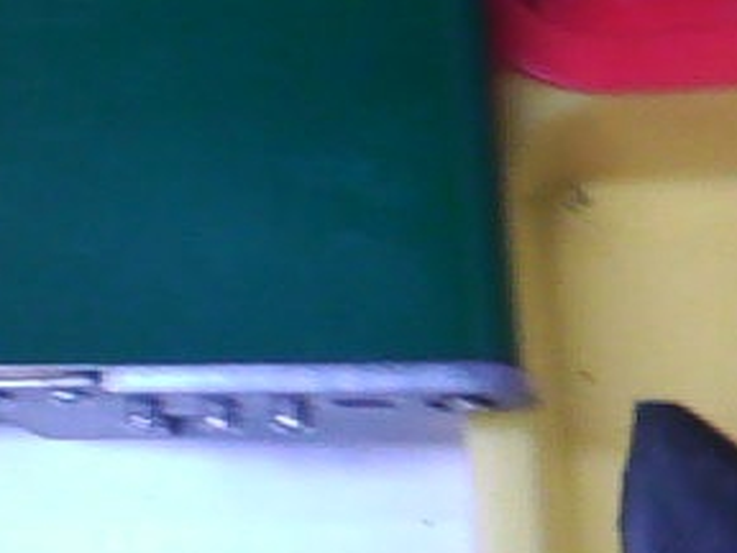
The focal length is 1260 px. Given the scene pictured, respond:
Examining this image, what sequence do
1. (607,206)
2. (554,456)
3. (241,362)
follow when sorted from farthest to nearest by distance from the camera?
1. (607,206)
2. (554,456)
3. (241,362)

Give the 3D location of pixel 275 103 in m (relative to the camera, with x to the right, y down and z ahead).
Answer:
(-0.018, -0.034, 0.247)

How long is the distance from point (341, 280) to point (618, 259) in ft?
0.305

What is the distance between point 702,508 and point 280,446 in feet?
0.684

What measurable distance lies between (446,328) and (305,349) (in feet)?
0.086

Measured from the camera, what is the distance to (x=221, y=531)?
0.299 meters

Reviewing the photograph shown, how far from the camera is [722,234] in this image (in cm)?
30.5

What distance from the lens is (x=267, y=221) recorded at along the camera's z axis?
9.51 inches

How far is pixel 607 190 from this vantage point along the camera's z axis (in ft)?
1.014

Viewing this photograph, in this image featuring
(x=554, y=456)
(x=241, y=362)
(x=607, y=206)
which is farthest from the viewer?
(x=607, y=206)

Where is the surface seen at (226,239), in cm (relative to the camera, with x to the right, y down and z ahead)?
(-2.7, -0.7, 24.1)

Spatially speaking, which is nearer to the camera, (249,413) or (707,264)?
(249,413)

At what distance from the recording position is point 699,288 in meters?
0.303

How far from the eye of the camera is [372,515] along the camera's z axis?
0.298 meters

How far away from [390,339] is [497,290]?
0.071ft

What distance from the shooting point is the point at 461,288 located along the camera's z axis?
0.236 meters

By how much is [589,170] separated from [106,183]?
0.394ft

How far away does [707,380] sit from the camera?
0.298 m

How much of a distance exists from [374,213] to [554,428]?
7.7cm

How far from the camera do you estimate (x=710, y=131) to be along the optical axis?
0.965 feet

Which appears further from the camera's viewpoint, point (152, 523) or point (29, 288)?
point (152, 523)

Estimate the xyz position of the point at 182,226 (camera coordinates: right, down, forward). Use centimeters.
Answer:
(-3.6, -1.0, 24.2)

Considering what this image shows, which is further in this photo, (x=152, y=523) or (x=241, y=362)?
(x=152, y=523)
